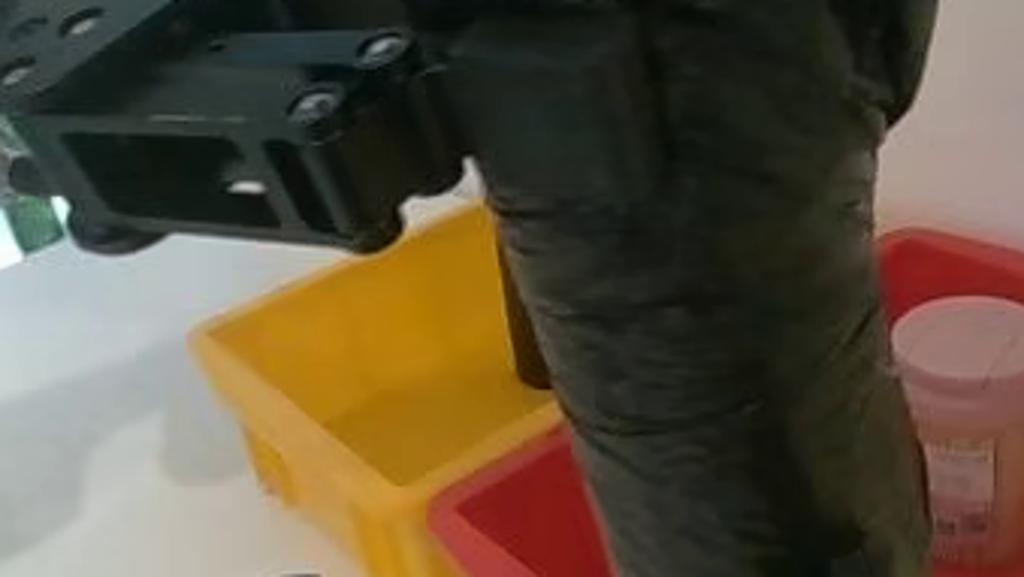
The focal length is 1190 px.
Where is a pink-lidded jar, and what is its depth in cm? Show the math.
Location: (977, 354)
Edges: (975, 297), (975, 566)
Apparent span = 566 - 297 = 269 px
Physical span ~ 9.0 cm
Distance from the camera = focal length * physical span / apparent span = 1190 * 9.0 / 269 = 39.8 cm
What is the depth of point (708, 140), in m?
0.126
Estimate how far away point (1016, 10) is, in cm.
42.2
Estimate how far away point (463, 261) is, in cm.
56.4
